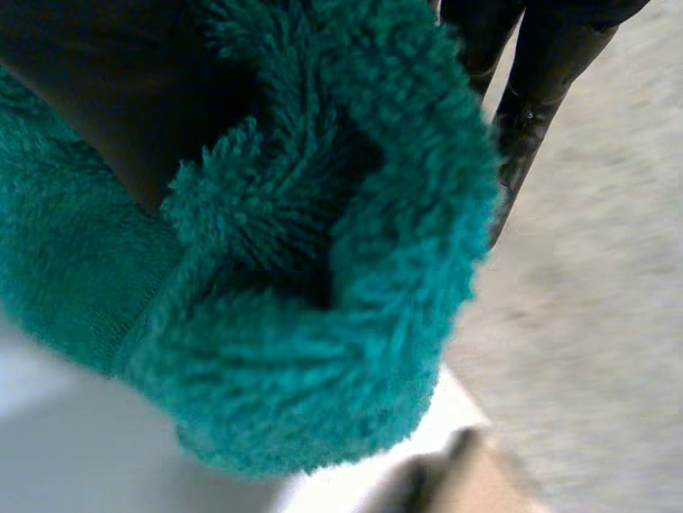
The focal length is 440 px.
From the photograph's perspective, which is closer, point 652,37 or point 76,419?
point 76,419

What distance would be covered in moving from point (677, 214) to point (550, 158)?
0.434 feet

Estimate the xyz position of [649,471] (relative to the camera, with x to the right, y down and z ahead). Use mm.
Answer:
(319, 222, 459)

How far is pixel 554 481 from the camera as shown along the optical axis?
493 mm

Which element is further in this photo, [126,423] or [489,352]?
[489,352]

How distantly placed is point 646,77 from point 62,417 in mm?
555

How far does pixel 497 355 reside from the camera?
1.675 feet

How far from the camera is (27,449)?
13.2 cm

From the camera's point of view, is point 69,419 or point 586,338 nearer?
point 69,419

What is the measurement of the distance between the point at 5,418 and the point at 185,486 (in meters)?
0.065

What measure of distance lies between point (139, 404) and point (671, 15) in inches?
22.39

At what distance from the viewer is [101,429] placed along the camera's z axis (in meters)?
0.151

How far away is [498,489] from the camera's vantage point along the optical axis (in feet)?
0.711

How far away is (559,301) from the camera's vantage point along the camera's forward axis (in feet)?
1.585

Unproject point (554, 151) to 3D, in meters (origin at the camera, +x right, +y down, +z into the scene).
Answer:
(0.232, -0.115, 0.478)

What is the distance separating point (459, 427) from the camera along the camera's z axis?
409mm

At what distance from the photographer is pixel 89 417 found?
0.494ft
